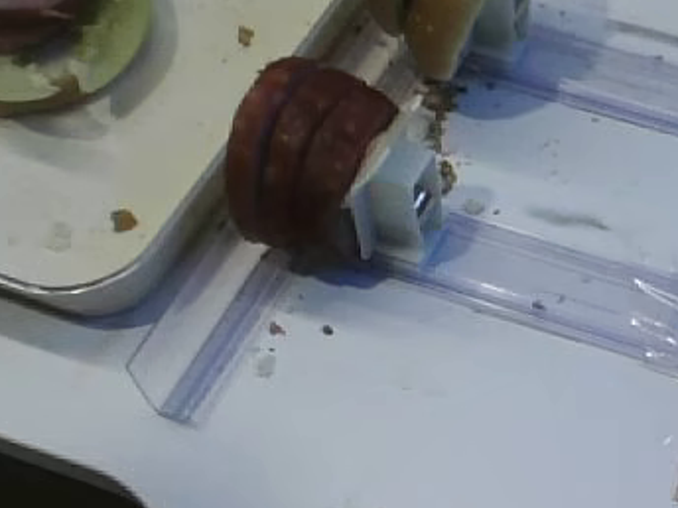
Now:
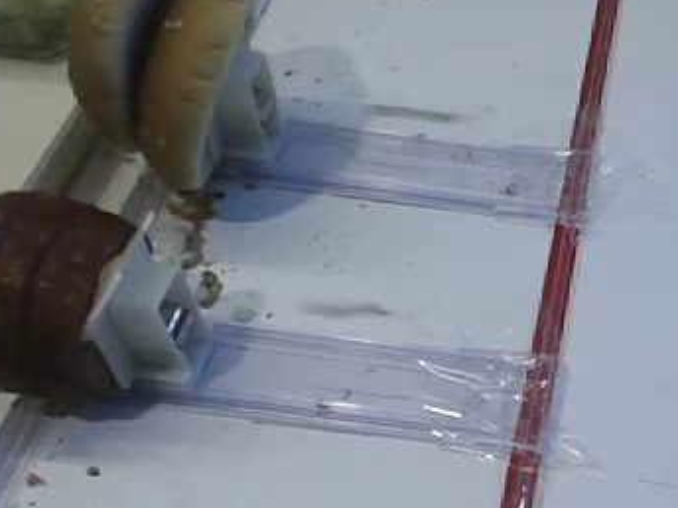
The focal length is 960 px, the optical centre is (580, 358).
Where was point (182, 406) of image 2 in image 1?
[410, 284]
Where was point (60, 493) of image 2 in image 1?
[296, 344]
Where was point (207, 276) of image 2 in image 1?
[444, 166]
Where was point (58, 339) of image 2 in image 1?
[322, 202]
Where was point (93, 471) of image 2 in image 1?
[327, 330]
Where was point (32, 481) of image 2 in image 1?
[273, 329]
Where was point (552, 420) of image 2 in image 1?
out of view
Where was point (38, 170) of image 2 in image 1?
[308, 39]
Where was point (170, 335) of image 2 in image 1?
[415, 216]
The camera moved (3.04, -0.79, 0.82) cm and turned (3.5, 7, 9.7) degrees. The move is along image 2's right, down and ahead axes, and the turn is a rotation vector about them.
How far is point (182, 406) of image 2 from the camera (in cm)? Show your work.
Same point in image 1: (410, 284)
Lens distortion: small
With the camera's turn undone = (410, 284) rotated by (-3.5, -7, -9.7) degrees = (281, 382)
Disparity in x = 281 - 182 = 99 px
Pixels from centre = 281 - 580 = -299 px
Depth = (focal length * move right - pixels from centre * move ahead) / disparity = (960 * 3.04 - (-299) * 0.82) / 99 = (2918.4 - (-245.18)) / 99 = 3163.58 / 99 = 32.0 cm
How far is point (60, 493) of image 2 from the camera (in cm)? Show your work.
Same point in image 1: (296, 344)
Lens distortion: small
With the camera's turn undone = (296, 344) rotated by (-3.5, -7, -9.7) degrees = (169, 464)
Disparity in x = 169 - 60 = 109 px
Pixels from centre = 169 - 580 = -411 px
Depth = (focal length * move right - pixels from centre * move ahead) / disparity = (960 * 3.04 - (-411) * 0.82) / 109 = (2918.4 - (-337.02)) / 109 = 3255.42 / 109 = 29.9 cm
